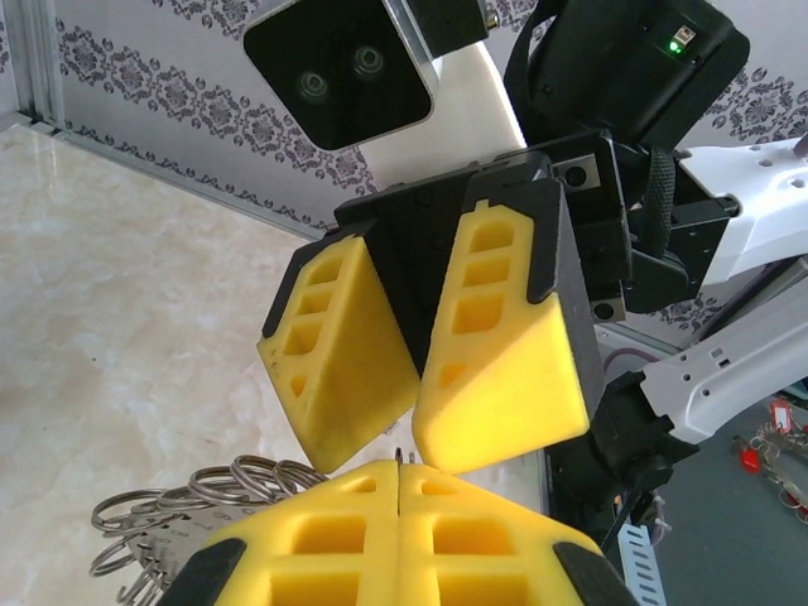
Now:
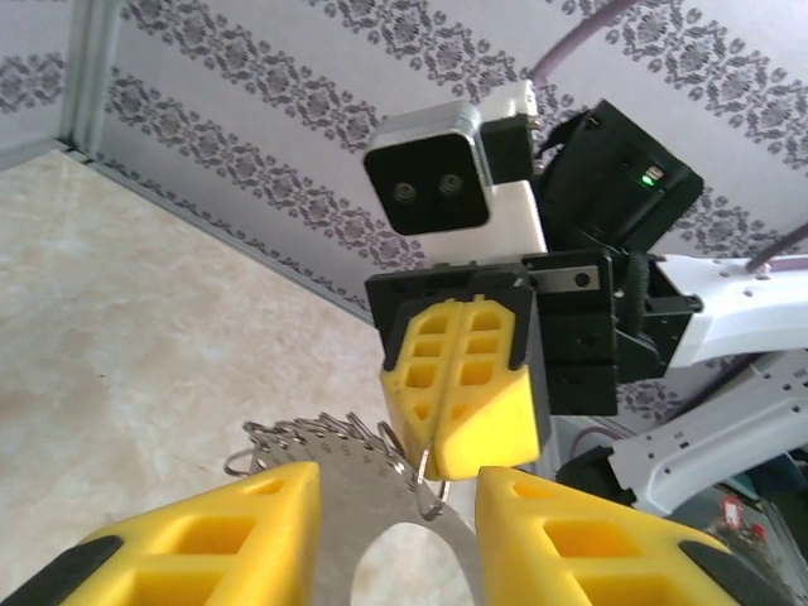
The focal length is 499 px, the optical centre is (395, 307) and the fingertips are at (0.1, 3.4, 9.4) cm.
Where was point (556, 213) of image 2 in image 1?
[552, 107]
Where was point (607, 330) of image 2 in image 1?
[617, 244]
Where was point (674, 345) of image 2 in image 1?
[707, 260]
